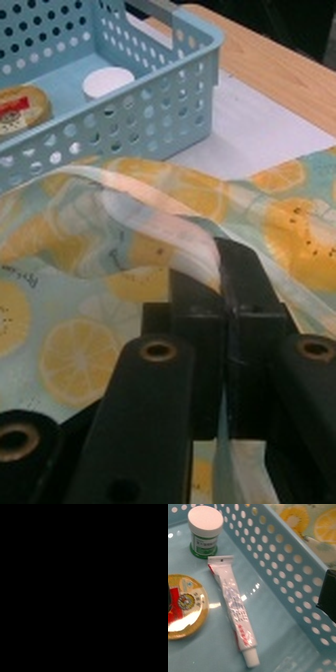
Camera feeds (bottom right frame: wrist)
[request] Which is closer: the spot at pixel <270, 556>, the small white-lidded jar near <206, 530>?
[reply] the small white-lidded jar near <206, 530>
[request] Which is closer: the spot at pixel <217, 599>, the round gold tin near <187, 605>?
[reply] the round gold tin near <187, 605>
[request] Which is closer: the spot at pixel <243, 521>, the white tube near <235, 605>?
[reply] the white tube near <235, 605>
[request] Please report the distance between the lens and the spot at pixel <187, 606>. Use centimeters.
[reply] 15.2 cm
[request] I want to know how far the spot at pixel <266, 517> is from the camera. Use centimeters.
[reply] 16.8 cm
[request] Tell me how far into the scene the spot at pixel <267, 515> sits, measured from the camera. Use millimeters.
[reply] 166 mm
